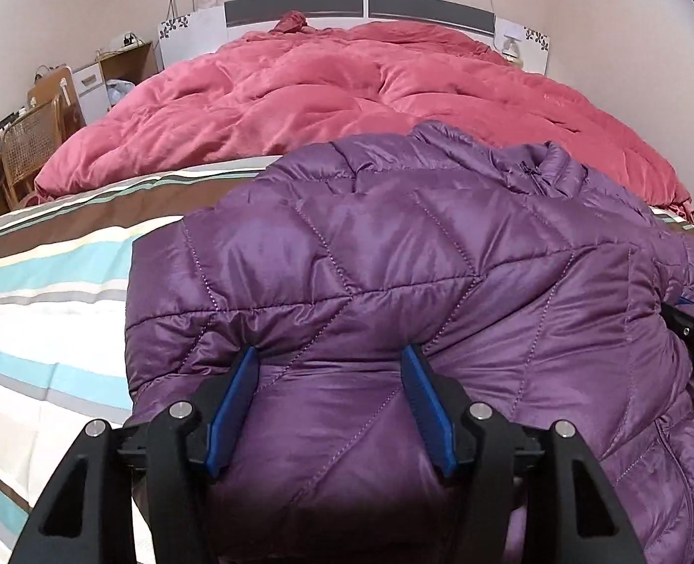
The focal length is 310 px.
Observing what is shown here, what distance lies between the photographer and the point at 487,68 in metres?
0.684

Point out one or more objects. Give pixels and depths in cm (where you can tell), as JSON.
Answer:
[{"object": "pink duvet", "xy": [352, 92], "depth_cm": 50.9}, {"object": "desk", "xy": [93, 80]}, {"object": "headboard", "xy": [356, 5]}, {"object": "wicker chair", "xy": [29, 147]}, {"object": "striped bed sheet", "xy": [37, 322]}, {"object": "purple quilted jacket", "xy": [426, 262], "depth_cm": 12.7}]

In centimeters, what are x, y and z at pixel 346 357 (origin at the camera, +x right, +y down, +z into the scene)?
(0.0, 2.8, 11.4)

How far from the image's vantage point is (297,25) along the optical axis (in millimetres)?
1241

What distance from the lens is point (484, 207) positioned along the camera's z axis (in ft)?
0.495

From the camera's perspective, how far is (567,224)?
5.52 inches

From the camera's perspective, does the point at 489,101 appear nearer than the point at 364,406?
No

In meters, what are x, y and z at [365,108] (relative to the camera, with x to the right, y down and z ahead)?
(0.035, -0.289, 0.458)

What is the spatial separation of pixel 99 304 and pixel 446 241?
0.670 ft

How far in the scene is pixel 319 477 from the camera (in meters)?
0.083

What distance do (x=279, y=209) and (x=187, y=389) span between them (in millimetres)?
96

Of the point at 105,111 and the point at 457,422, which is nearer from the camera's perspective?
the point at 457,422

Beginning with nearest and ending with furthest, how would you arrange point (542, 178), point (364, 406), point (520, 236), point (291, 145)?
point (364, 406) < point (520, 236) < point (542, 178) < point (291, 145)

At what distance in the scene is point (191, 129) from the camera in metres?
0.368

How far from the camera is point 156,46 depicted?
137.1 centimetres

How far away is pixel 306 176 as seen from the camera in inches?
7.34

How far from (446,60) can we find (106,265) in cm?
99.3

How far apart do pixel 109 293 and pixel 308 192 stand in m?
0.144
